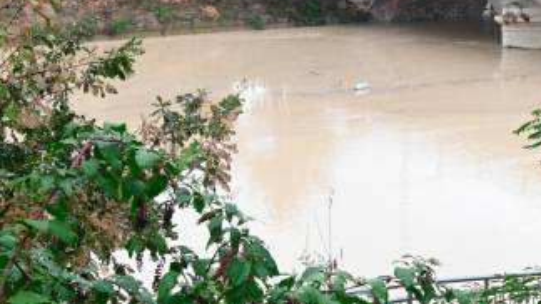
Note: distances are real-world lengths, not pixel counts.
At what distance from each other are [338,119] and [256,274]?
1918cm

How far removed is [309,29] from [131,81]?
13821 millimetres

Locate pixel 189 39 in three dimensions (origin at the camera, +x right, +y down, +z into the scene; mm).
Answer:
(-2681, -3747, 36448)

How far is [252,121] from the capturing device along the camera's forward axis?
21476 mm

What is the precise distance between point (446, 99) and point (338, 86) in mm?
3104

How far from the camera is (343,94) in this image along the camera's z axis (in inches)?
968

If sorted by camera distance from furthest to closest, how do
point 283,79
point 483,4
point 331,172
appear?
1. point 483,4
2. point 283,79
3. point 331,172

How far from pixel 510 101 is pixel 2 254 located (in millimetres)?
21647

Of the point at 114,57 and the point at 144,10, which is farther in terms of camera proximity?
the point at 144,10

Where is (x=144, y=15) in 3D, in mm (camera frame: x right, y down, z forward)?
(-4365, -4726, 38153)

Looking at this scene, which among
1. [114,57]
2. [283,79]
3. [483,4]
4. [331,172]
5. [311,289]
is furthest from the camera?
[483,4]

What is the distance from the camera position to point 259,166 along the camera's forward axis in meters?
17.5

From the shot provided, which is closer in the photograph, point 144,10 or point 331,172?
point 331,172

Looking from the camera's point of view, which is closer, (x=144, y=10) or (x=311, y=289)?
(x=311, y=289)

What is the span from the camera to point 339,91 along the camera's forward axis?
82.3 ft

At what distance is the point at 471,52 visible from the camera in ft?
105

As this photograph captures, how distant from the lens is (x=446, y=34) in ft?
123

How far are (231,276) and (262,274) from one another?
85 millimetres

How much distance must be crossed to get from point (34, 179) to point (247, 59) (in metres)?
28.7

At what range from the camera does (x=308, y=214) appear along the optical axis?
47.9ft

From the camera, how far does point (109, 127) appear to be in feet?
8.46

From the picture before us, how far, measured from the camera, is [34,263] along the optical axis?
8.62 ft

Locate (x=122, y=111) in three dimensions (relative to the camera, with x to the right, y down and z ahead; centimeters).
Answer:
(-295, -82, 2198)
